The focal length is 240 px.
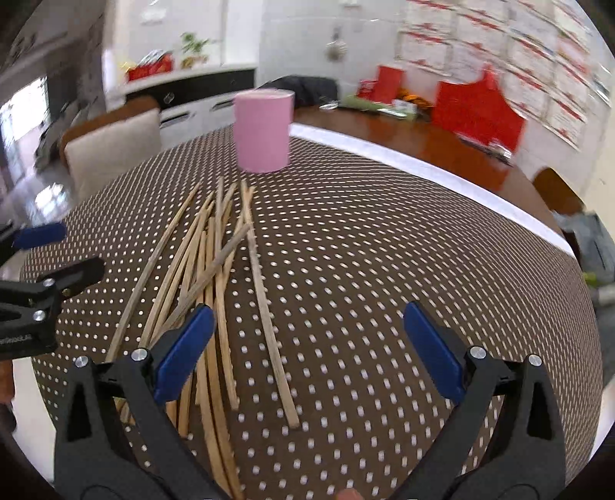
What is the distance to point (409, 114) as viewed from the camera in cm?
80.4

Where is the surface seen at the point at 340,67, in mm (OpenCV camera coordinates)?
(173, -922, 1038)

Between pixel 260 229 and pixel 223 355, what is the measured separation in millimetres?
139

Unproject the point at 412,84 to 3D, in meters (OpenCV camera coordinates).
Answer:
(0.513, -0.752, 0.908)

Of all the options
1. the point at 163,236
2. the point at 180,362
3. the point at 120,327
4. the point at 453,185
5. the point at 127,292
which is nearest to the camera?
the point at 180,362

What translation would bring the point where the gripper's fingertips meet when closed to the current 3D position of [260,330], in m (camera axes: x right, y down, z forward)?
(-0.037, 0.033, 0.035)

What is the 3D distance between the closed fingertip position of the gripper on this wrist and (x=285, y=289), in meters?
0.069

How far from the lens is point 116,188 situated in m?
0.293

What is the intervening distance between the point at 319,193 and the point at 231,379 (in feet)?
0.796

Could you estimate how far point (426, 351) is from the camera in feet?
0.266

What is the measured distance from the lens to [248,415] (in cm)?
11.6

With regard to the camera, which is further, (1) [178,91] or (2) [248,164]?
(1) [178,91]

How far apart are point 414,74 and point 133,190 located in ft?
3.994

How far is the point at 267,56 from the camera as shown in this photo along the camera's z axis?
1.179m

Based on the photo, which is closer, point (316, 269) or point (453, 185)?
point (316, 269)

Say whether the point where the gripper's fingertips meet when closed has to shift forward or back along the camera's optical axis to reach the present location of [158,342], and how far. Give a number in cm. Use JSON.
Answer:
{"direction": "back", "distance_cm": 5.7}

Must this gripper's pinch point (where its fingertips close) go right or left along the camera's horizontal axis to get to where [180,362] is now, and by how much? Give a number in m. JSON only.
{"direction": "left", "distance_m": 0.050}

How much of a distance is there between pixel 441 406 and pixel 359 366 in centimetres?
7.4

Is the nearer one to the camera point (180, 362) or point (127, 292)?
point (180, 362)

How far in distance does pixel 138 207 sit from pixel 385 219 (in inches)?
12.83

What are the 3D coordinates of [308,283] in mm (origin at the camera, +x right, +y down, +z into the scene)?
(0, 40, 203)

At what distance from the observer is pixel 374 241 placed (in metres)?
0.247

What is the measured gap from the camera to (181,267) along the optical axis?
192 millimetres

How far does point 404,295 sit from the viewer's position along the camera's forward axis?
7.76 inches

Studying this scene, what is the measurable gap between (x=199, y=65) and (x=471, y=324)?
142.4cm

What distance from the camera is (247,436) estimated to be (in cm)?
10.5

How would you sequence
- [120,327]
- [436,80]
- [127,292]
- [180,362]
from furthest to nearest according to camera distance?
[436,80] → [127,292] → [120,327] → [180,362]
